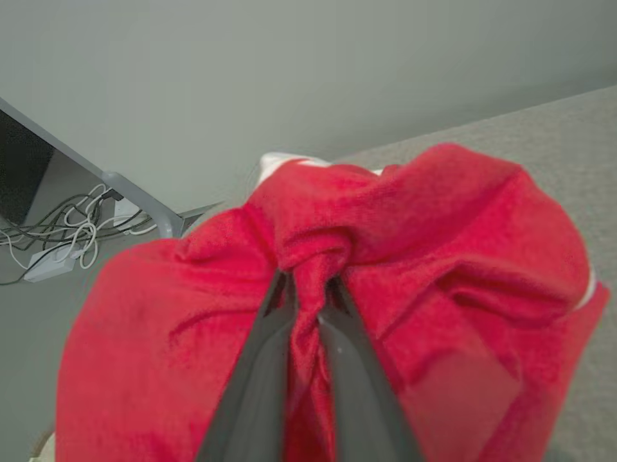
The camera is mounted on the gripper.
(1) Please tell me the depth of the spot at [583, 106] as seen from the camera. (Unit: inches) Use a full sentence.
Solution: The spot at [583, 106] is at a depth of 6.8 in.
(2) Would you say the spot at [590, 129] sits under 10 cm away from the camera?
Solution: no
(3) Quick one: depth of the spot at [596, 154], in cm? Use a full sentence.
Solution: The camera is separated from the spot at [596, 154] by 15.3 cm.
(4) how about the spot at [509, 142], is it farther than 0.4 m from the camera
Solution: no
